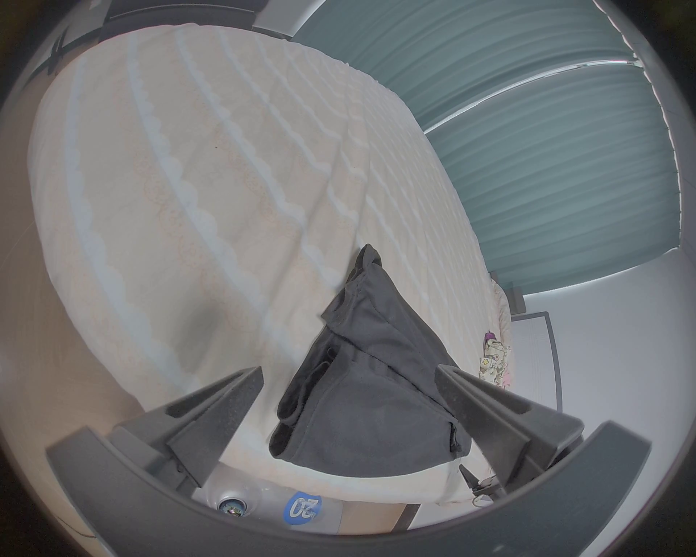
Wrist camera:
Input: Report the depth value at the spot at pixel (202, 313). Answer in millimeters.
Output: 106
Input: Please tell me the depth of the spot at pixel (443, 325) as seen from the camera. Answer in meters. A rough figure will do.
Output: 0.38
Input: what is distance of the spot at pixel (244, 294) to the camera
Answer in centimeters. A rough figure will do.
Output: 13
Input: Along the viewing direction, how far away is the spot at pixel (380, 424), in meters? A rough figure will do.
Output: 0.17
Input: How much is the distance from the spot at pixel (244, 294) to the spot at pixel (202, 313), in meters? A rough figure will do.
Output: 0.03
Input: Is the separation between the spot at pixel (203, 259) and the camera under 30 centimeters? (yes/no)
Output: yes
